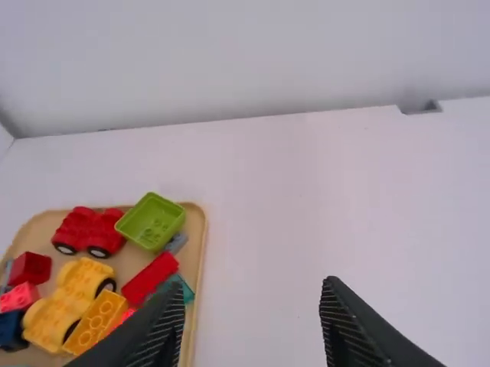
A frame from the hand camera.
Operator: In standard image coordinates, where y grows downward, which of the long red brick seen at (151,279) or the green open block seen at (151,220) has the smaller y value?
A) the green open block
B) the long red brick
Robot: A
Operator: Sweeping your eyes across from the right edge, would the long red brick seen at (151,279) be seen after or before the midpoint?
A) after
B) before
Robot: A
Operator: Sweeping upward from the bottom border of the picture, would the green open block seen at (151,220) be reached before the yellow brick seen at (98,322)?
A) no
B) yes
Robot: A
Operator: Would packing the green open block seen at (151,220) away shrink the tally of items left of the gripper in the camera's view?
A) yes
B) no
Robot: A
Operator: Which edge of the photo, left or right, is the long red brick seen at (151,279) nearer to?
A) right
B) left
Robot: B
